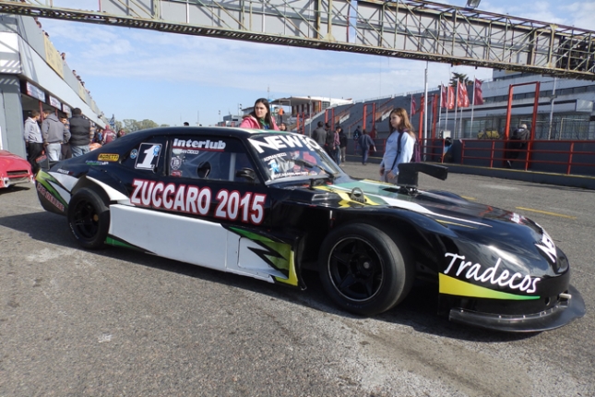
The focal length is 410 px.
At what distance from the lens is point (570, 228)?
599 cm

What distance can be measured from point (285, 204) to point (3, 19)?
520 inches

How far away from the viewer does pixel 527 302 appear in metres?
2.51

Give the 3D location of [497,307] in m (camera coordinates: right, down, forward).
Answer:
(1.21, 0.66, 2.51)

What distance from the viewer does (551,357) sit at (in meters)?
2.39

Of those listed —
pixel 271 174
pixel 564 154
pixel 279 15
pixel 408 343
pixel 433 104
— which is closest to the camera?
pixel 408 343

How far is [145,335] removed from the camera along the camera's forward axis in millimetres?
2572

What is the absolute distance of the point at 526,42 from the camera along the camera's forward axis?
21328mm

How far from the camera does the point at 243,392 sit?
2018 millimetres

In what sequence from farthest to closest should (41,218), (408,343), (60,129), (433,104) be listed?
(433,104) → (60,129) → (41,218) → (408,343)

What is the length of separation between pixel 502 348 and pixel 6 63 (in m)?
14.3

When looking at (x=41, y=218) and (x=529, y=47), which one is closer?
(x=41, y=218)

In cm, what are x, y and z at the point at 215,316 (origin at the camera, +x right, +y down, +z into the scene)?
(-56, 81, 284)

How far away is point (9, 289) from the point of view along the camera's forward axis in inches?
129

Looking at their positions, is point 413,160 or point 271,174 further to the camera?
point 413,160

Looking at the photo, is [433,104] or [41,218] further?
[433,104]

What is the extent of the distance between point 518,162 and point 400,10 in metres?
8.61

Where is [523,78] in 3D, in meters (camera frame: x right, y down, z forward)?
(27.83, -14.82, 51.00)

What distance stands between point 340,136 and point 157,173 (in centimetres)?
1482

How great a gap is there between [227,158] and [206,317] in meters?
1.40

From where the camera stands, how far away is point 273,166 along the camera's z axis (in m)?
3.51

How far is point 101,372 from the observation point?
2168mm

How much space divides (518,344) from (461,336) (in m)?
0.33
